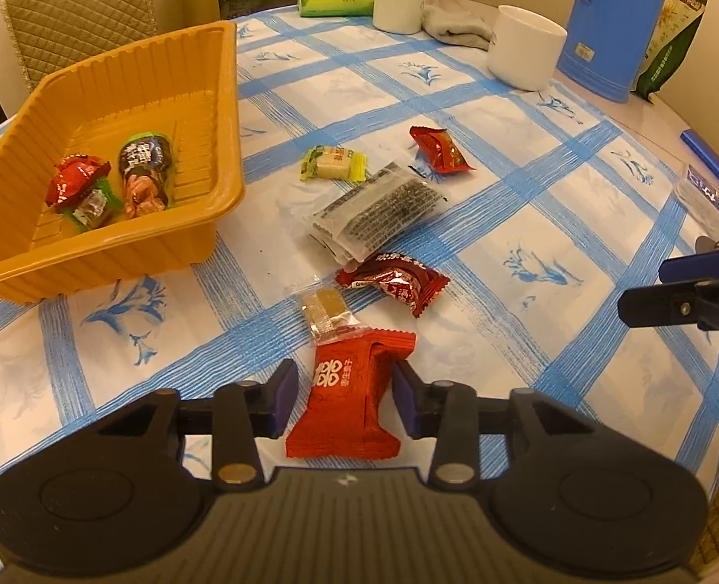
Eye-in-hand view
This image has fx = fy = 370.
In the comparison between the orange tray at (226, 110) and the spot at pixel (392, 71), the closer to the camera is the orange tray at (226, 110).
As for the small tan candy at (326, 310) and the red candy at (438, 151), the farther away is the red candy.
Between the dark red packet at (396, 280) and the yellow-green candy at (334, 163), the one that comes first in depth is the dark red packet.
